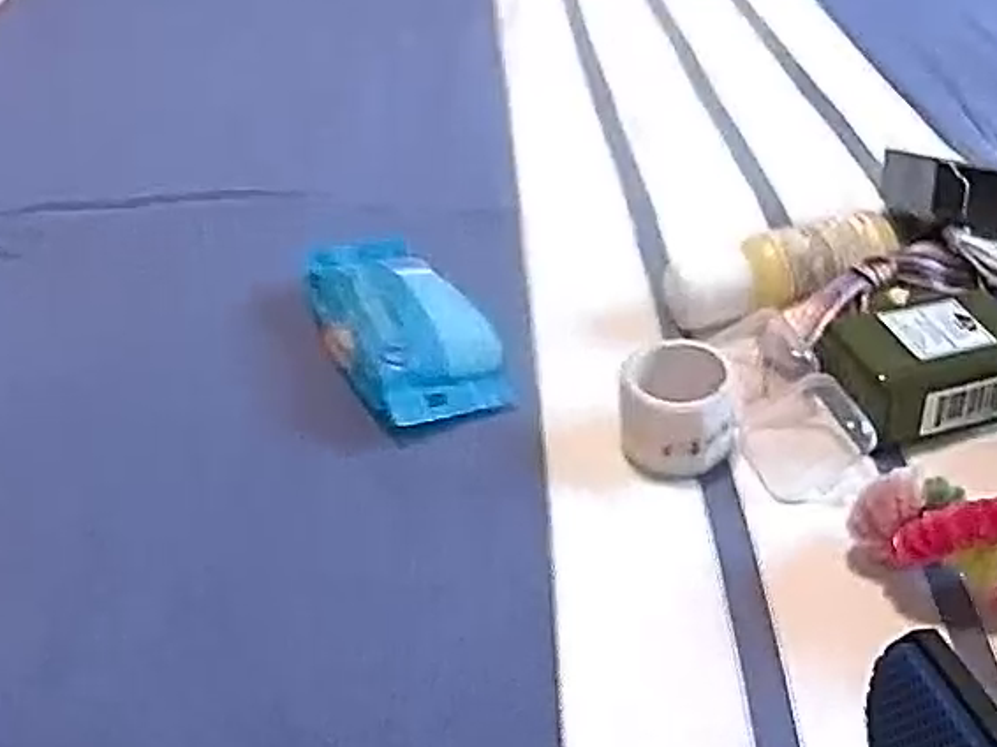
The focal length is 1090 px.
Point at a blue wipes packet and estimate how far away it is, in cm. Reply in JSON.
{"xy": [411, 339], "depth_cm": 32.8}
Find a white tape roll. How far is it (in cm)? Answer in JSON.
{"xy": [680, 409], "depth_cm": 28.7}
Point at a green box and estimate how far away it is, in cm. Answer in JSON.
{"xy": [945, 362], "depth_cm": 29.2}
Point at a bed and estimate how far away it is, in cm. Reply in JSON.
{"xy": [117, 441], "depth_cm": 32.7}
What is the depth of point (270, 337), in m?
0.369
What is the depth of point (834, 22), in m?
0.602
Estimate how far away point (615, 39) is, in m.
0.592
